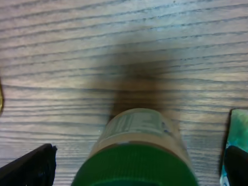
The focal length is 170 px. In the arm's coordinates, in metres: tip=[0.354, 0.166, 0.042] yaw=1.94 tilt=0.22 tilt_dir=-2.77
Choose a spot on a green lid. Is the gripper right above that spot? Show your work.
Green lid: pixel (138, 155)
Spot straight below the gripper: (144, 121)
Offset right in the image ≈ -0.002 m
Offset up in the image ≈ 0.015 m, after correcting for the viewing angle (in raw pixels, the point is below the landing spot)
Image right, in the arm's axes = (cos(yaw), sin(yaw)) = (cos(1.94), sin(1.94)) = (-0.361, 0.933)
Image up, in the arm's axes = (-sin(yaw), cos(yaw)) = (-0.933, -0.361)
Move = offset right × image right + offset up × image up = -0.002 × (-0.361, 0.933) + 0.015 × (-0.933, -0.361) = (-0.013, -0.007) m
New position = tip + move = (0.354, 0.166) + (-0.013, -0.007) = (0.341, 0.159) m
Distance to move = √((-0.013)² + (-0.007)²) = 0.015 m
Lined up (within 0.02 m)? 0.015 < 0.02, so yes
